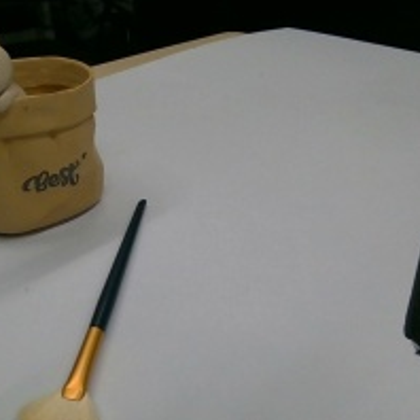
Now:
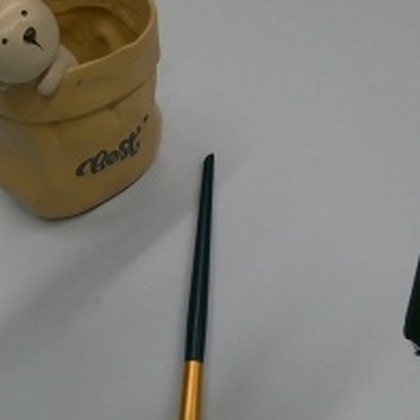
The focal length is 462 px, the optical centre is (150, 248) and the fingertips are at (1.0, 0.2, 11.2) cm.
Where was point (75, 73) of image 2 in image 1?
[23, 100]
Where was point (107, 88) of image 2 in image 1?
[48, 117]
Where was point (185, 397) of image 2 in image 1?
[81, 352]
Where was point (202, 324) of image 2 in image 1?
[111, 303]
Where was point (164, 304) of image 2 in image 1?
[83, 293]
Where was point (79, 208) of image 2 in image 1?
[26, 226]
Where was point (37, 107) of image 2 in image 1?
out of view
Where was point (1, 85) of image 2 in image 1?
out of view
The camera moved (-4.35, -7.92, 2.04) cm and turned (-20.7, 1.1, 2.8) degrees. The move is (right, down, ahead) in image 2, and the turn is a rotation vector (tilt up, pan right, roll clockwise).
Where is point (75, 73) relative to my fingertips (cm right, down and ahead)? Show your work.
In image 1: (23, 100)
Lens distortion: small
With the camera's turn undone = (23, 100) rotated by (20.7, -1.1, -2.8) degrees = (-28, -112)
Parallax in y = -112 - 73 = -185 px
Pixels from centre = -112 - 248 = -360 px
Depth = (focal length * move down - pixels from centre * move ahead) / parallax = (462 * (-7.92) - (-360) * 2.04) / (-185) = (-3659.04 - (-734.4)) / (-185) = -2924.64 / (-185) = 15.8 cm
Right of the camera = (x - centre x) * depth / focal length = (75 - 150) * 15.8 / 462 = -2.6 cm
Down from the camera = (y - centre y) * depth / focal length = (73 - 248) * 15.8 / 462 = -6.0 cm
From the fingertips = (right, down, depth) - fingertips = (-2.6, -6.0, 15.8) - (1.0, 0.2, 11.2) = (-3.6, -6.2, 4.6) cm
Would closing now pinch that exact spot? no
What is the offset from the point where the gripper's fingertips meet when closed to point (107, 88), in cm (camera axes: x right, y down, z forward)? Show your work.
In image 1: (48, 117)
Lens distortion: small
With the camera's turn undone = (48, 117) rotated by (20.7, -1.1, -2.8) degrees = (5, -88)
Parallax in y = -88 - 88 = -176 px
Pixels from centre = -88 - 248 = -336 px
Depth = (focal length * move down - pixels from centre * move ahead) / parallax = (462 * (-7.92) - (-336) * 2.04) / (-176) = (-3659.04 - (-685.44)) / (-176) = -2973.6 / (-176) = 16.9 cm
Right of the camera = (x - centre x) * depth / focal length = (107 - 150) * 16.9 / 462 = -1.6 cm
Down from the camera = (y - centre y) * depth / focal length = (88 - 248) * 16.9 / 462 = -5.9 cm
From the fingertips = (right, down, depth) - fingertips = (-1.6, -5.9, 16.9) - (1.0, 0.2, 11.2) = (-2.6, -6.1, 5.7) cm
Would closing now pinch that exact spot? no
